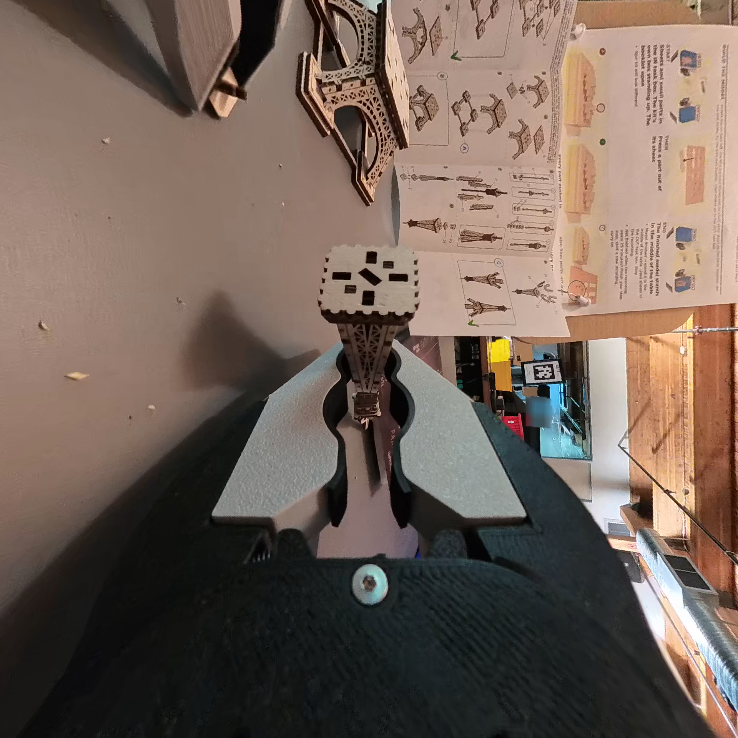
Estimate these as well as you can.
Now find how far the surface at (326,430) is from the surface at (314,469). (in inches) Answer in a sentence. The surface at (314,469) and the surface at (326,430) are 0.5 in apart.
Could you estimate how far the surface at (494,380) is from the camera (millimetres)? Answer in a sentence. Seen from the camera, the surface at (494,380) lies at a depth of 1552 mm.
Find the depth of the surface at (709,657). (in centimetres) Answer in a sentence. The camera sees the surface at (709,657) at a depth of 325.3 cm.
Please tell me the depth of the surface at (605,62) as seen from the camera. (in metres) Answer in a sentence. Along the camera's viewing axis, the surface at (605,62) is 0.318 m out.
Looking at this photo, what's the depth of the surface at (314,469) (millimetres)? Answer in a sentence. The range from the camera to the surface at (314,469) is 73 mm.
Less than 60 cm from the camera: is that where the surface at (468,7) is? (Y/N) Y
